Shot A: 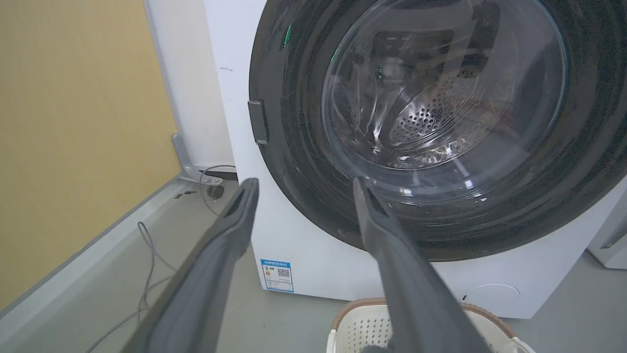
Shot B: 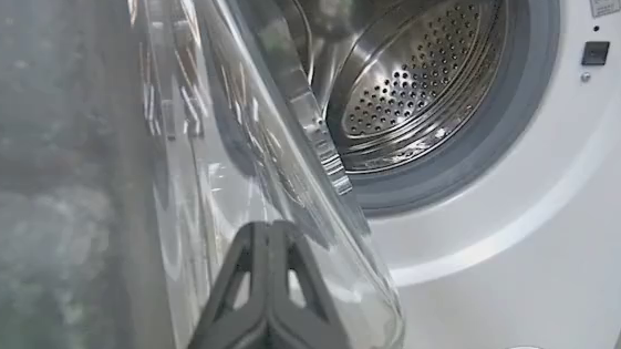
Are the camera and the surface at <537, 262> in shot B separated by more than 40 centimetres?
yes
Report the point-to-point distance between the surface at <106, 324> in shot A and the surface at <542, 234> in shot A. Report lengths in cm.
approx 91.3 centimetres
